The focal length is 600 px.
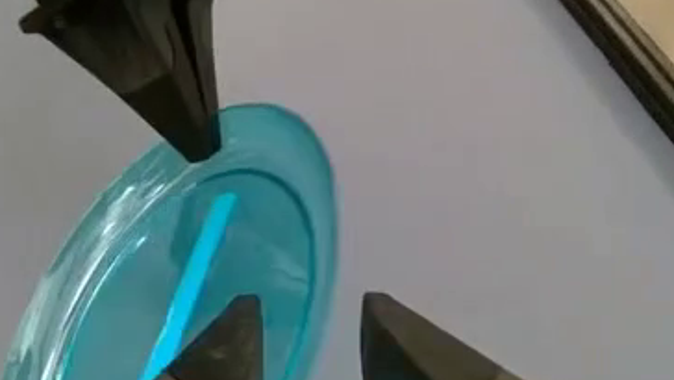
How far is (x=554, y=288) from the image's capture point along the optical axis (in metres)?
0.340

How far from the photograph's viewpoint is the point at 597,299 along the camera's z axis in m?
0.342

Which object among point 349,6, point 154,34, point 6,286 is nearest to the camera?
point 154,34

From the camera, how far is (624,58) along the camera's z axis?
0.473m

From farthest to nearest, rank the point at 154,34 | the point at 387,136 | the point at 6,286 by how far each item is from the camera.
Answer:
1. the point at 387,136
2. the point at 6,286
3. the point at 154,34

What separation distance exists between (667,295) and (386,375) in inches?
12.43

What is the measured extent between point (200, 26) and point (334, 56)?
0.223 metres

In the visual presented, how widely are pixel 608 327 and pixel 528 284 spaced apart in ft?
0.146

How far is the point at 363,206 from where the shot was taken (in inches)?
13.81

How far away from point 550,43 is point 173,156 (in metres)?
0.351

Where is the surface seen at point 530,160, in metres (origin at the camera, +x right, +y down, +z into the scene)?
(0.118, -0.018, 0.399)

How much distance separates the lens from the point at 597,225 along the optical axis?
0.376 meters

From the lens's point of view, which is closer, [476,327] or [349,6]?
[476,327]

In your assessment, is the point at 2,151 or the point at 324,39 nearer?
the point at 2,151

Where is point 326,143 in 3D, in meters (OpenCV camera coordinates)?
(-0.008, -0.028, 0.377)

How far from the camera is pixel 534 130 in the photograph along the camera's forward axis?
418 millimetres

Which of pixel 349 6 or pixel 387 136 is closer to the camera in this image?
pixel 387 136

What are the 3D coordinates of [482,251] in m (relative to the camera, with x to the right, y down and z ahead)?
(0.079, 0.034, 0.347)

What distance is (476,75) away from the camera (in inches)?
17.51

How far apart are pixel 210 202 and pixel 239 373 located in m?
0.156

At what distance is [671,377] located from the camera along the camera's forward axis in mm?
321

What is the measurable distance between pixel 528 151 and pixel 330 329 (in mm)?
186

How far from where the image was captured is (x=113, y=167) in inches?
13.31
